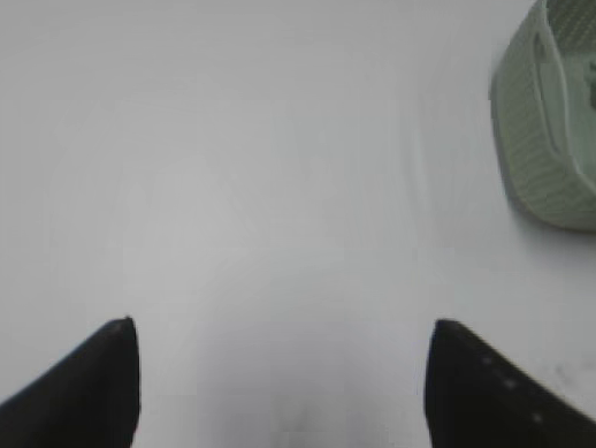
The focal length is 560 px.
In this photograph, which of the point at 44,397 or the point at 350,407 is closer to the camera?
the point at 44,397

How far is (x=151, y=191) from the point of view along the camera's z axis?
0.357 metres

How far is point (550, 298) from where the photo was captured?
358 mm

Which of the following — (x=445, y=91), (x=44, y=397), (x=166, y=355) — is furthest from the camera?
(x=445, y=91)

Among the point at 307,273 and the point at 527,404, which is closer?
the point at 527,404

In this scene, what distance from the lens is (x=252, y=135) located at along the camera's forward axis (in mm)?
369

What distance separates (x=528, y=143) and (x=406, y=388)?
6.21 inches

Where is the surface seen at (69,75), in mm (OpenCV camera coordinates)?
(-152, -99, 369)

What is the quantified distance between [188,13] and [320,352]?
0.796 feet

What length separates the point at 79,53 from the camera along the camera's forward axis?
0.373m

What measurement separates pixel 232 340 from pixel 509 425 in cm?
26.9

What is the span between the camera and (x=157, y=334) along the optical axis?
0.339m

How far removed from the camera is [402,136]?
375 millimetres

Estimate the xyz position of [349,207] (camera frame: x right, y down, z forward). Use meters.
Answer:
(0.033, -0.010, 0.363)

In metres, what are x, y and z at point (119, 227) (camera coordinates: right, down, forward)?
(-0.112, 0.002, 0.351)

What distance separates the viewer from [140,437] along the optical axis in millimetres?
327

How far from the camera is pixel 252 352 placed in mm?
340

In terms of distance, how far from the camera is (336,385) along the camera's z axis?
0.340 m

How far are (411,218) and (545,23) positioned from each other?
132 millimetres

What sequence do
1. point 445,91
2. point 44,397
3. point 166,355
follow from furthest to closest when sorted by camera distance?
point 445,91, point 166,355, point 44,397

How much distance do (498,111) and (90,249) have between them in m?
0.272

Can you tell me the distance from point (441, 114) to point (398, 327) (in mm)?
143
